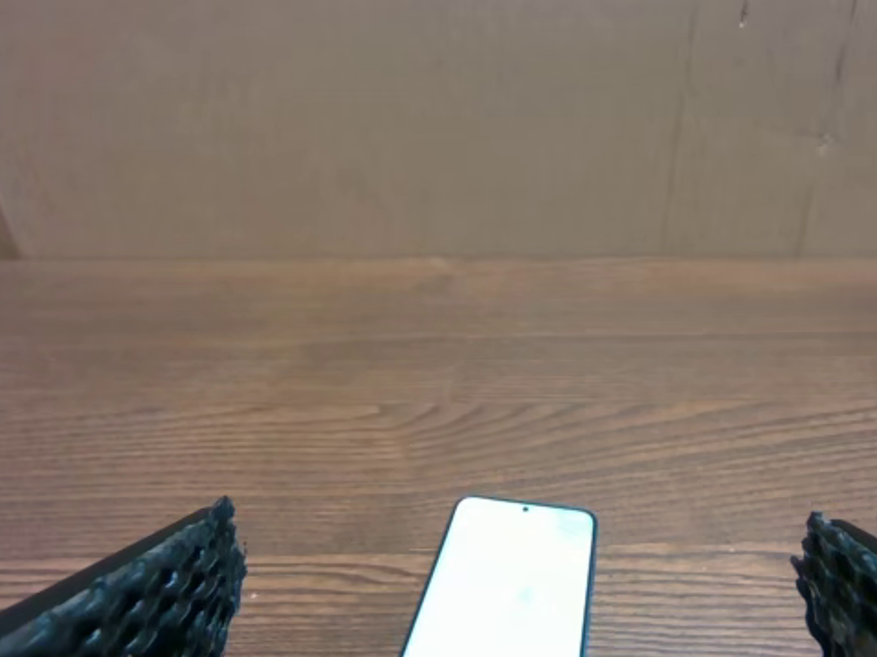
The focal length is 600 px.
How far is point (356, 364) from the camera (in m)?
0.449
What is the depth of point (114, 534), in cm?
31.0
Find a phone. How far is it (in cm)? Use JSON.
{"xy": [503, 608], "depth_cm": 26.3}
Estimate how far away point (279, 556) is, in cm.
29.8
